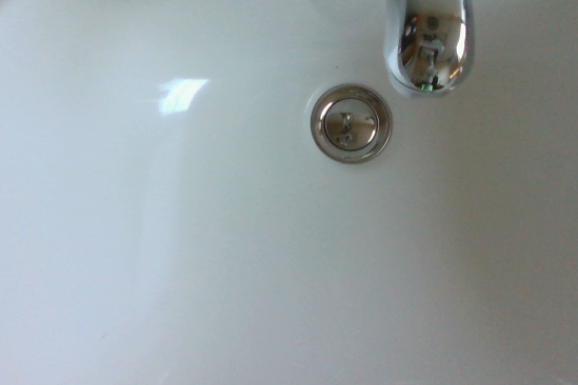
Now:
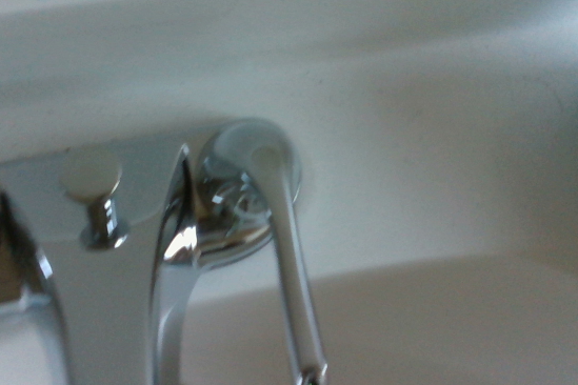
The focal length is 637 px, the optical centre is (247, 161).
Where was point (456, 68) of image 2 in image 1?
out of view
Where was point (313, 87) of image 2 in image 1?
out of view
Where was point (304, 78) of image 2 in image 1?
out of view
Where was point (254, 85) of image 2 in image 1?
out of view
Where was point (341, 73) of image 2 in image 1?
out of view
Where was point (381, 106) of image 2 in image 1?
out of view
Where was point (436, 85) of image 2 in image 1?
out of view
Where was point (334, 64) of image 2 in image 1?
out of view
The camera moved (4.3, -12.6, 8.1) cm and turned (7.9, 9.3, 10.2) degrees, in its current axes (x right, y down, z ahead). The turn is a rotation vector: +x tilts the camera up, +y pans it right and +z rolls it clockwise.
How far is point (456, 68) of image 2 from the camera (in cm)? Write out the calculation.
In image 1: out of view, so can't triangulate
Estimated depth ≈ 28.2 cm
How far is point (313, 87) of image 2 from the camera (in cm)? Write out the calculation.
In image 1: out of view, so can't triangulate
Estimated depth ≈ 27.2 cm
